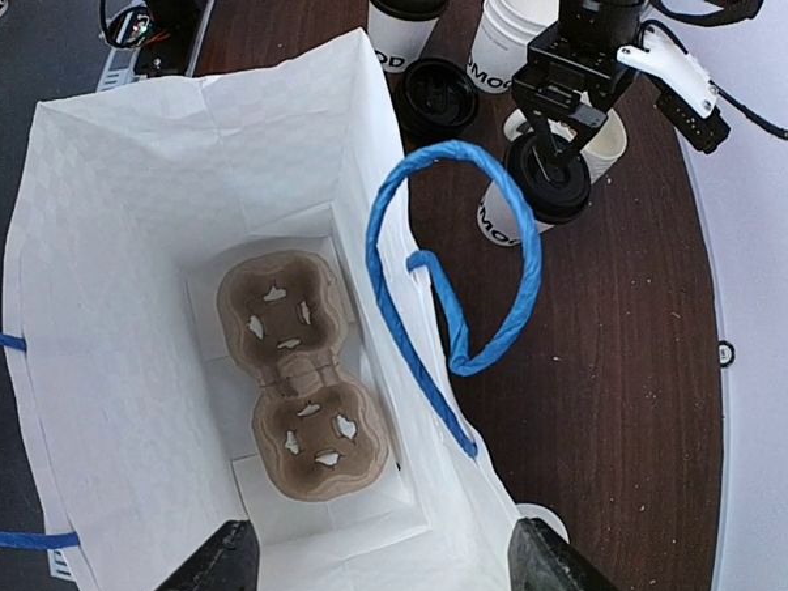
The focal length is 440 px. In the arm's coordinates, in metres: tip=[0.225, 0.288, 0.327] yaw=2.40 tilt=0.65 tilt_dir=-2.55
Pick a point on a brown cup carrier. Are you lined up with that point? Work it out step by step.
Brown cup carrier: at (319, 424)
Going straight down, the gripper lands at: (324, 444)
Offset right in the image ≈ -0.004 m
Offset up in the image ≈ 0.019 m
Image right, in the arm's axes = (cos(yaw), sin(yaw)) = (cos(2.40), sin(2.40)) = (-0.737, 0.675)
Image up, in the arm's axes = (-sin(yaw), cos(yaw)) = (-0.675, -0.737)
Move = offset right * image right + offset up * image up = -0.004 * (-0.737, 0.675) + 0.019 * (-0.675, -0.737) = (-0.010, -0.017) m
Target = tip + move = (0.225, 0.288) + (-0.010, -0.017) = (0.215, 0.271) m
Length of the move = sqrt((-0.010)^2 + (-0.017)^2) = 0.01972 m
Lined up (within 0.02 m)? 0.01972 < 0.02, so yes
